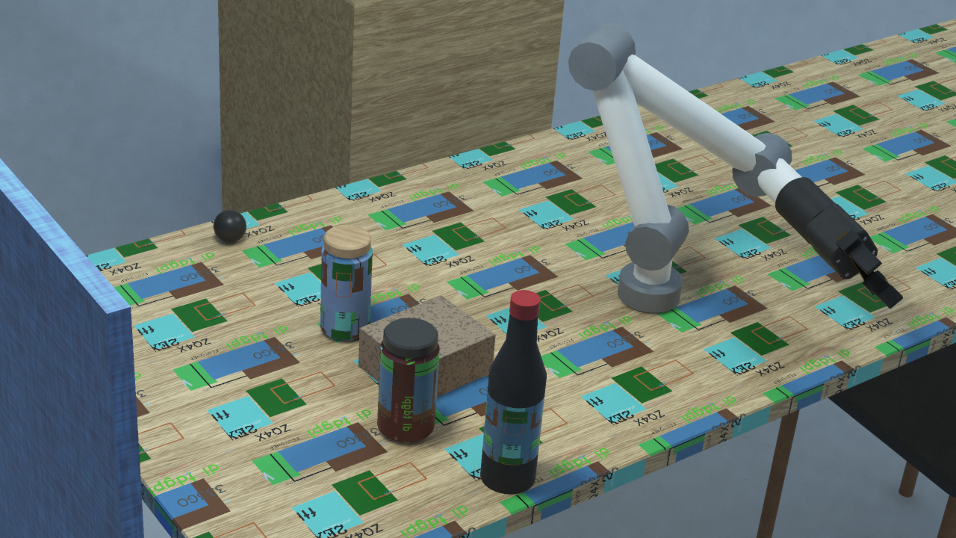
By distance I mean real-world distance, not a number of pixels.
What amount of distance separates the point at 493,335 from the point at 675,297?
284mm

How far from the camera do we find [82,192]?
401.4cm

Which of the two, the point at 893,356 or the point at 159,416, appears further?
the point at 893,356

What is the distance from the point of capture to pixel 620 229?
7.216ft

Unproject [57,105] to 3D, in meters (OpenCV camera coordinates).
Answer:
(-1.150, -0.446, 4.397)

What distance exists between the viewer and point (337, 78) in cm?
307.2

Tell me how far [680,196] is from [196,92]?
2.51m

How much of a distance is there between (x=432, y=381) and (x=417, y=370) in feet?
0.10

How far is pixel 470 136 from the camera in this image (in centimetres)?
327.6

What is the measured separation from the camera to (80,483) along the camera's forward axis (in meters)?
1.43

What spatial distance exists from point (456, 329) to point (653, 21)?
11.328ft

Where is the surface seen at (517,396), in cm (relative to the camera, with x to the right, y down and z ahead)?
(4.1, 13.0, 164.6)

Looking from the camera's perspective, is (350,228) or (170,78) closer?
(350,228)

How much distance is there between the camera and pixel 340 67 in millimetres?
3053

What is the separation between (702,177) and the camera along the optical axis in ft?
7.68

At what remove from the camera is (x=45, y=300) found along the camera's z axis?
136.7cm

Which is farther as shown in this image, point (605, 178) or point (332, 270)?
point (605, 178)
